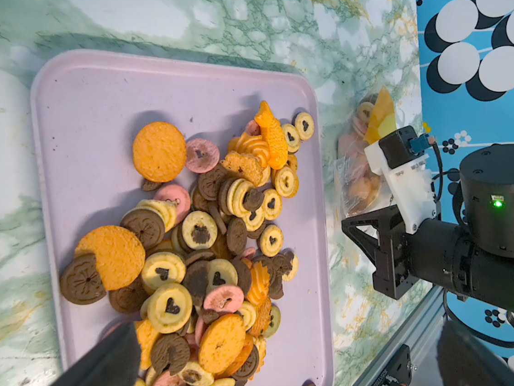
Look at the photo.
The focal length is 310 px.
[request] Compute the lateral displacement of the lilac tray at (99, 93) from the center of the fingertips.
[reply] left 0.130 m
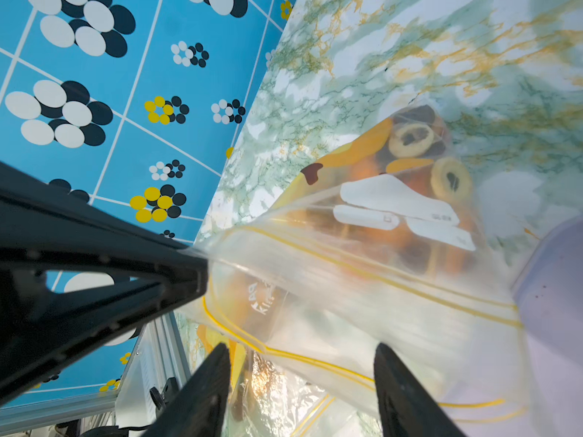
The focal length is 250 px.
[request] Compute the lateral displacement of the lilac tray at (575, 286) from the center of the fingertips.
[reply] right 0.157 m
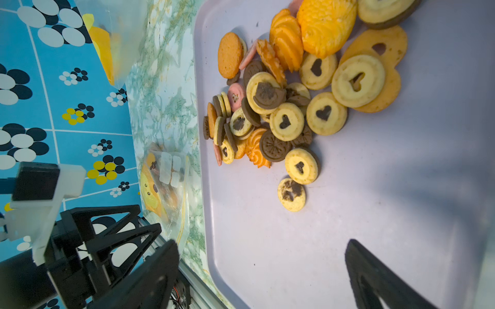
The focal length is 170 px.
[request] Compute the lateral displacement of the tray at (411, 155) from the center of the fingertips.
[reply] right 0.097 m
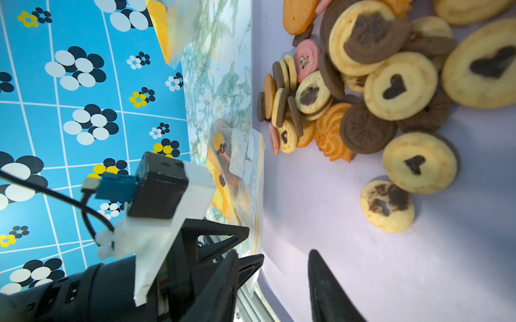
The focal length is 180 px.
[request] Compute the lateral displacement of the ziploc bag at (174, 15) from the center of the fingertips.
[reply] left 0.183 m
